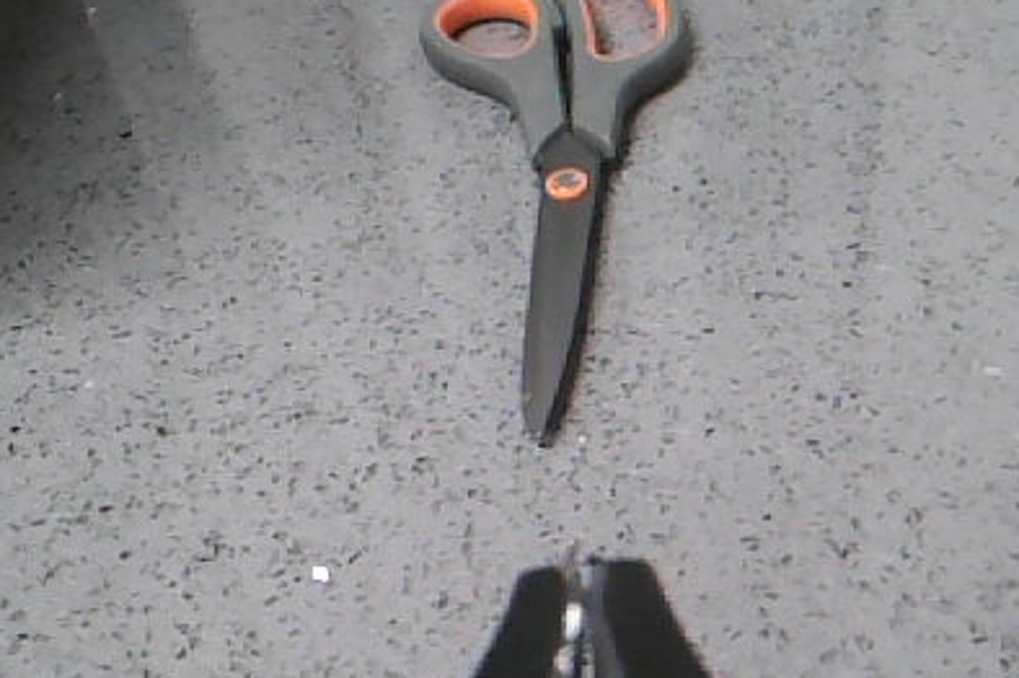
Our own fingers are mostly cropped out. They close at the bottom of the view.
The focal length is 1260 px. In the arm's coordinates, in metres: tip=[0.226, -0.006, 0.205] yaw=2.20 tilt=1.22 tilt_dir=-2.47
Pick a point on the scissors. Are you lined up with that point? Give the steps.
Scissors: pixel (570, 91)
Where the gripper would land if lowered straight down: below the picture
Offset right in the picture ≈ -0.010 m
Offset up in the picture ≈ 0.244 m
Picture right, in the arm's axes = (cos(yaw), sin(yaw)) = (cos(2.20), sin(2.20)) = (-0.589, 0.808)
Picture up, in the arm's axes = (-sin(yaw), cos(yaw)) = (-0.808, -0.589)
Move = offset right × picture right + offset up × picture up = -0.010 × (-0.589, 0.808) + 0.244 × (-0.808, -0.589) = (-0.191, -0.152) m
Goal = tip + move = (0.226, -0.006) + (-0.191, -0.152) = (0.035, -0.158) m
Length of the move = √((-0.191)² + (-0.152)²) = 0.244 m
Lined up (within 0.02 m)? 0.244 ≥ 0.02, so no
